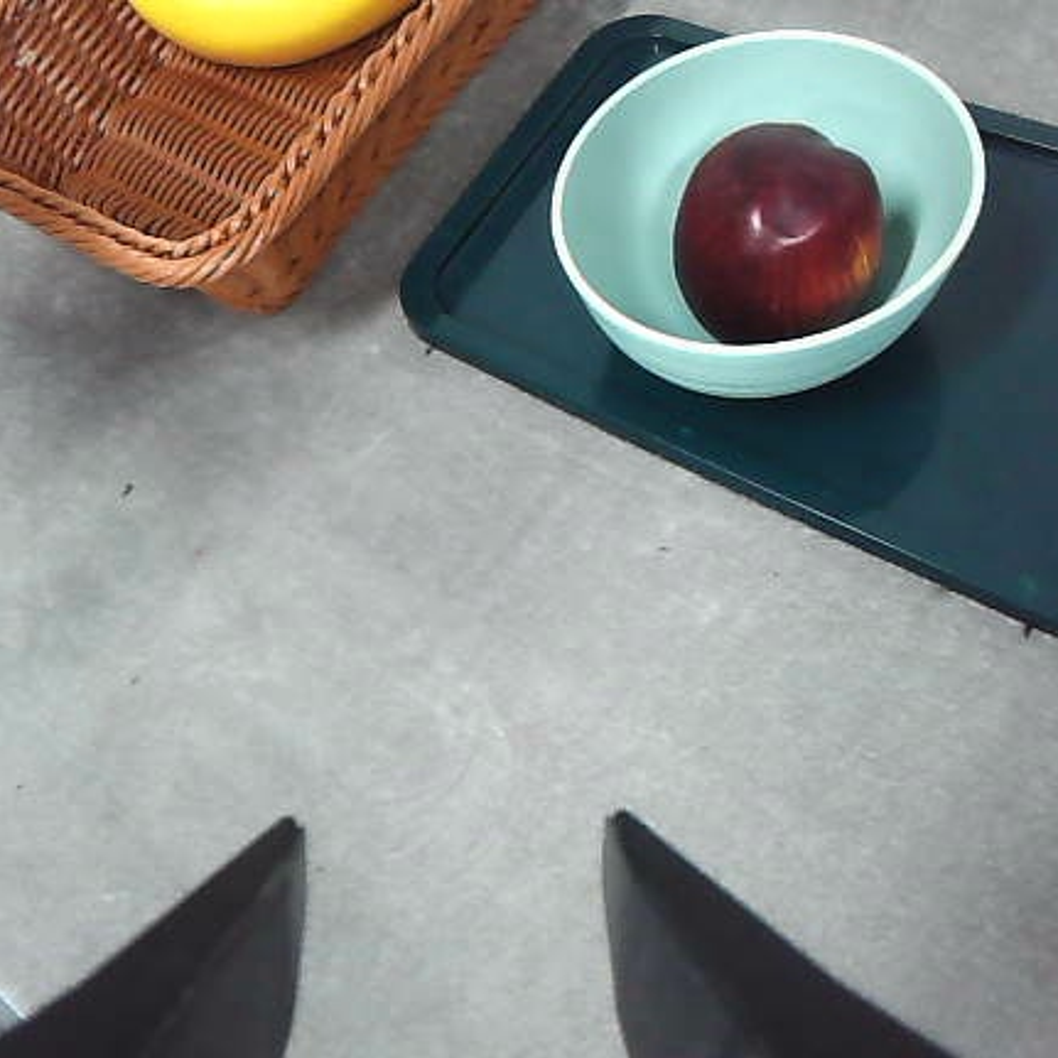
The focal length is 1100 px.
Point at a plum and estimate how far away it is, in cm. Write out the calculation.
Position in the image: (779, 234)
Opposite edges: (673, 233), (882, 233)
Apparent span = 882 - 673 = 209 px
Actual span ≈ 6.0 cm
Depth = focal length × actual span / apparent span = 1100 × 6.0 / 209 = 31.6 cm
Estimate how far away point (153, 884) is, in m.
0.339
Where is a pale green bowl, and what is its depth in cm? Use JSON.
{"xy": [627, 246], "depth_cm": 36.4}
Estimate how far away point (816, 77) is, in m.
0.348
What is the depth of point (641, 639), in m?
0.335
